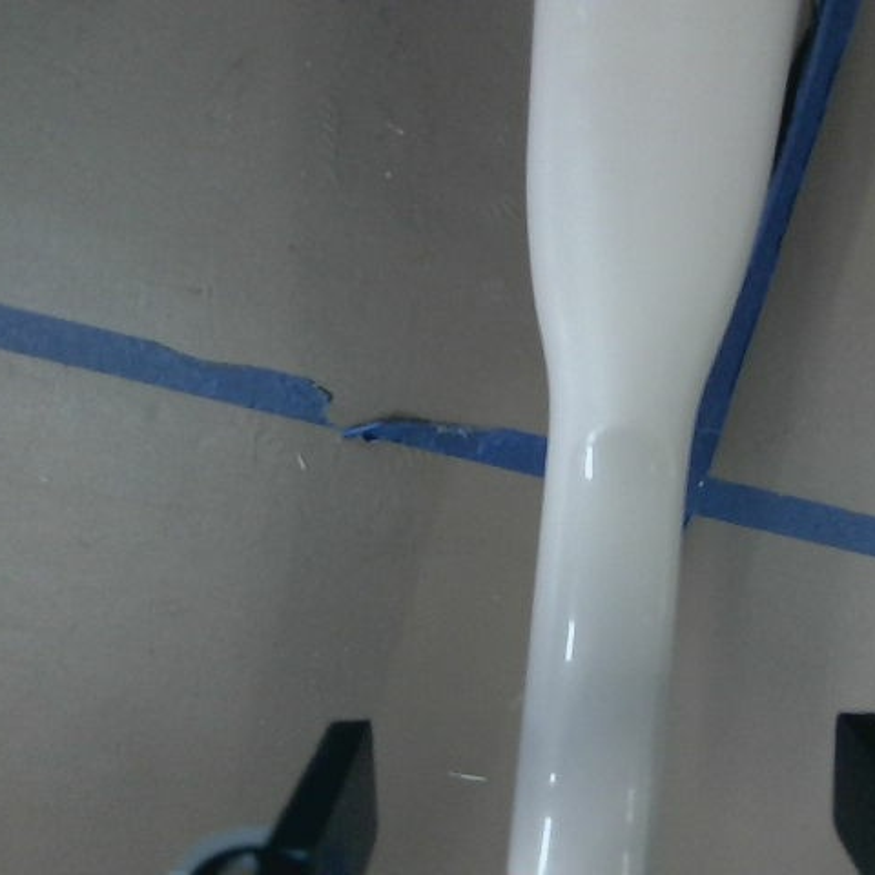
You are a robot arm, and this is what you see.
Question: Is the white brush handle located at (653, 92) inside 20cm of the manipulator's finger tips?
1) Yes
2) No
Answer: 1

